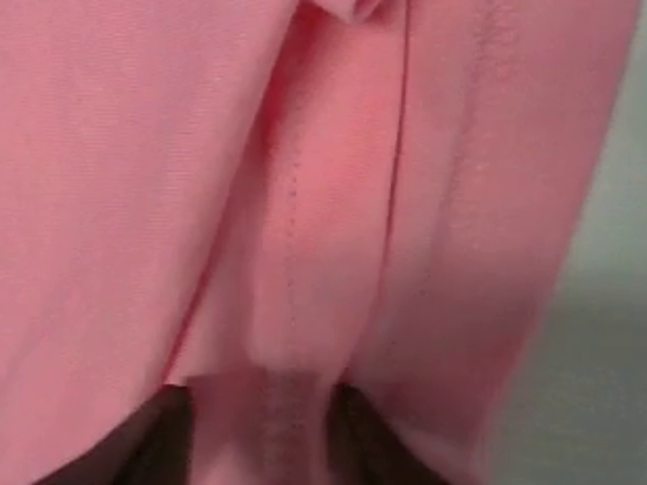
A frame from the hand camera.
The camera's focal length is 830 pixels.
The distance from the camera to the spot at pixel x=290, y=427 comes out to 5.9in.
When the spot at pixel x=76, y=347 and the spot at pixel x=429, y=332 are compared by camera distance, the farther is the spot at pixel x=76, y=347.
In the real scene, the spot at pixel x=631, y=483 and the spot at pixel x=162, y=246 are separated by 3.6in, point to point.
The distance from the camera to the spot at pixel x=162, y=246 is 5.8in.
